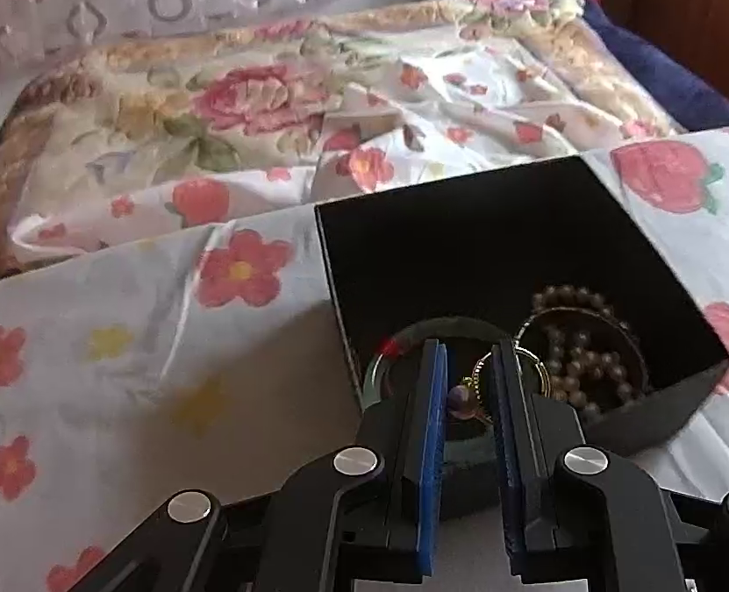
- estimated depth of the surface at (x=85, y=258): 31.2 centimeters.
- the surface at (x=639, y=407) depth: 15.4 centimeters.
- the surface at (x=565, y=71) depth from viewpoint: 91.2 centimeters.
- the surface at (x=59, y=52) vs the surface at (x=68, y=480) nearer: The surface at (x=68, y=480).
